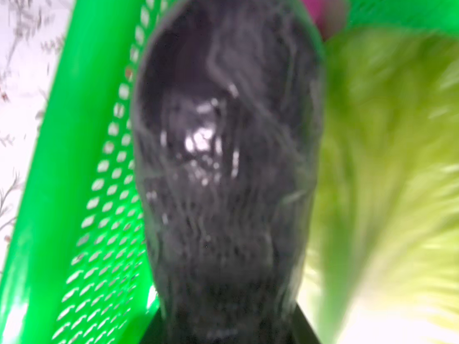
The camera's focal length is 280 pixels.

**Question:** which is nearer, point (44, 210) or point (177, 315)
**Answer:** point (177, 315)

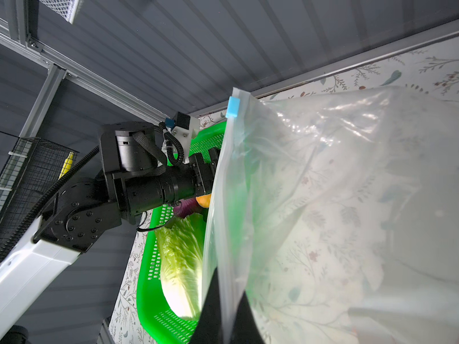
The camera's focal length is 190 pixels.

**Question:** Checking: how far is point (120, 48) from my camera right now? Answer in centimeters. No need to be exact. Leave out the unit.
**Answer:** 48

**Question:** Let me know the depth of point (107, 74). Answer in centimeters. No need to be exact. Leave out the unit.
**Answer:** 62

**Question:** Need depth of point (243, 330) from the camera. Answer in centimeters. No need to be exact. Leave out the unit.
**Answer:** 6

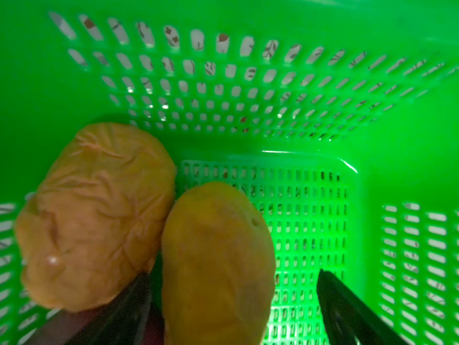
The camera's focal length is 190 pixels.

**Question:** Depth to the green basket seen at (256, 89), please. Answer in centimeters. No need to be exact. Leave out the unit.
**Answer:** 9

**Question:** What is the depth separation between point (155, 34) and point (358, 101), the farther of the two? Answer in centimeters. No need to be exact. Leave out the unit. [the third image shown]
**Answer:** 4

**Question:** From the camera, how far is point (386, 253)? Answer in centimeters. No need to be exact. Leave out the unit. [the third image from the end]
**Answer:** 11

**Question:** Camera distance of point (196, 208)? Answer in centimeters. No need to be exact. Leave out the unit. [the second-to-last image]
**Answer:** 45

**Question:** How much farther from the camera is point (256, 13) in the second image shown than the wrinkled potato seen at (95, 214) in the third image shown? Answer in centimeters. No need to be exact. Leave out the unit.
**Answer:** 24

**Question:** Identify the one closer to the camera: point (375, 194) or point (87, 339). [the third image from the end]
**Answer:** point (375, 194)

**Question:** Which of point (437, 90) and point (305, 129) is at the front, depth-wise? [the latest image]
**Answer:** point (437, 90)

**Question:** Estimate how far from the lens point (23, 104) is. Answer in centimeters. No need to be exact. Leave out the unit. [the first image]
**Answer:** 19

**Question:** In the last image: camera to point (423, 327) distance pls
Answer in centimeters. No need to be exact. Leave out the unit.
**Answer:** 12

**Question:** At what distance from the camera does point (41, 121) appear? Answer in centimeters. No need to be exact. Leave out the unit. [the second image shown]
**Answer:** 55

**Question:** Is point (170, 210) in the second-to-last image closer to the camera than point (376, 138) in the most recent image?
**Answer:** No

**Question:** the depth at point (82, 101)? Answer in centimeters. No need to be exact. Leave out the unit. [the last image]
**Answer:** 10

